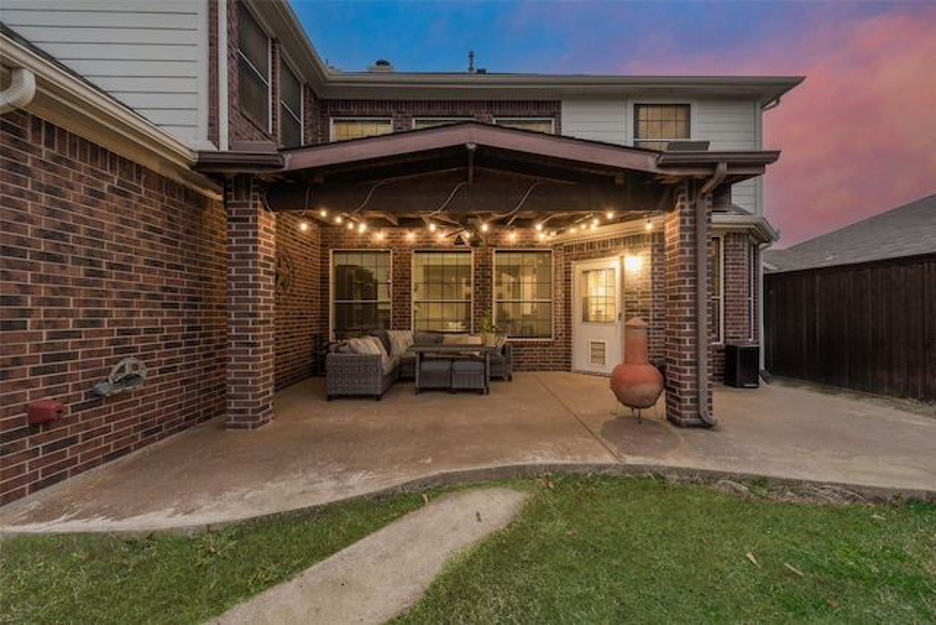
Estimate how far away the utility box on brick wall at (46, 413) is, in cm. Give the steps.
Edge pixels: (27, 412), (64, 412)
Real span: about 24.2 cm
Span in pixels = 64 - 27 = 37 px
Focal length: about 370 px
Distance = focal length * real span / span in pixels = 370 * 24.2 / 37 = 242.0 cm
